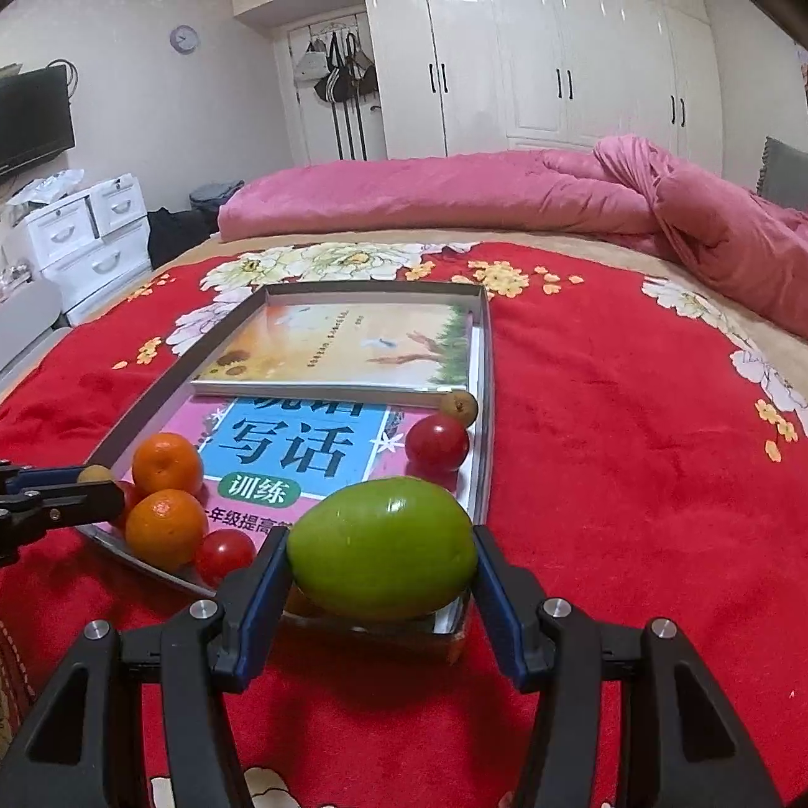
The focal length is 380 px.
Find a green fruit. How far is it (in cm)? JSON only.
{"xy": [381, 549], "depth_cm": 9.6}
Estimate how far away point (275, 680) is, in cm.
12.8
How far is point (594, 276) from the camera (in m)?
0.354
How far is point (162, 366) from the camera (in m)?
0.306
